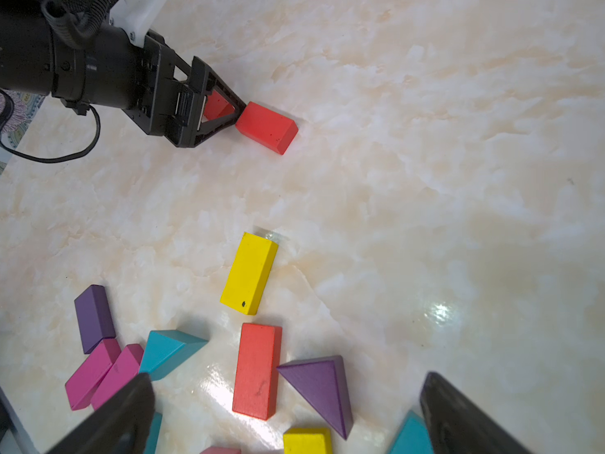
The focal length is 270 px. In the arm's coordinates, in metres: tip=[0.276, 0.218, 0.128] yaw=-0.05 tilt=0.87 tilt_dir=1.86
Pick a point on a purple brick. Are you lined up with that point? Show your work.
Purple brick: at (94, 317)
Spot straight below the gripper: (340, 368)
Offset right in the image ≈ -0.254 m
Offset up in the image ≈ 0.034 m
Image right, in the arm's axes = (cos(yaw), sin(yaw)) = (cos(-0.05), sin(-0.05)) = (0.999, -0.050)
Image up, in the arm's axes = (-sin(yaw), cos(yaw)) = (0.050, 0.999)
Move = offset right × image right + offset up × image up = -0.254 × (0.999, -0.050) + 0.034 × (0.050, 0.999) = (-0.252, 0.047) m
New position = tip + move = (0.276, 0.218) + (-0.252, 0.047) = (0.024, 0.265) m
Length of the move = √((-0.252)² + 0.047²) = 0.256 m
Lined up (within 0.02 m)? 0.256 ≥ 0.02, so no
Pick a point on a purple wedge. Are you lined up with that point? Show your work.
Purple wedge: at (321, 391)
Spot straight below the gripper: (340, 368)
Offset right in the image ≈ -0.011 m
Offset up in the image ≈ -0.013 m
Image right, in the arm's axes = (cos(yaw), sin(yaw)) = (cos(-0.05), sin(-0.05)) = (0.999, -0.050)
Image up, in the arm's axes = (-sin(yaw), cos(yaw)) = (0.050, 0.999)
Move = offset right × image right + offset up × image up = -0.011 × (0.999, -0.050) + (-0.013) × (0.050, 0.999) = (-0.012, -0.012) m
New position = tip + move = (0.276, 0.218) + (-0.012, -0.012) = (0.264, 0.206) m
Length of the move = √((-0.012)² + (-0.012)²) = 0.017 m
Lined up (within 0.02 m)? 0.017 < 0.02, so yes
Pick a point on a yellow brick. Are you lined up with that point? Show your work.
Yellow brick: at (248, 274)
Spot straight below the gripper: (340, 368)
Offset right in the image ≈ -0.074 m
Offset up in the image ≈ 0.063 m
Image right, in the arm's axes = (cos(yaw), sin(yaw)) = (cos(-0.05), sin(-0.05)) = (0.999, -0.050)
Image up, in the arm's axes = (-sin(yaw), cos(yaw)) = (0.050, 0.999)
Move = offset right × image right + offset up × image up = -0.074 × (0.999, -0.050) + 0.063 × (0.050, 0.999) = (-0.071, 0.067) m
New position = tip + move = (0.276, 0.218) + (-0.071, 0.067) = (0.205, 0.285) m
Length of the move = √((-0.071)² + 0.067²) = 0.098 m
Lined up (within 0.02 m)? 0.098 ≥ 0.02, so no
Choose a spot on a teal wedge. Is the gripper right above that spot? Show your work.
Teal wedge: at (168, 350)
Spot straight below the gripper: (340, 368)
Offset right in the image ≈ -0.140 m
Offset up in the image ≈ 0.007 m
Image right, in the arm's axes = (cos(yaw), sin(yaw)) = (cos(-0.05), sin(-0.05)) = (0.999, -0.050)
Image up, in the arm's axes = (-sin(yaw), cos(yaw)) = (0.050, 0.999)
Move = offset right × image right + offset up × image up = -0.140 × (0.999, -0.050) + 0.007 × (0.050, 0.999) = (-0.140, 0.014) m
New position = tip + move = (0.276, 0.218) + (-0.140, 0.014) = (0.136, 0.232) m
Length of the move = √((-0.140)² + 0.014²) = 0.141 m
Lined up (within 0.02 m)? 0.141 ≥ 0.02, so no
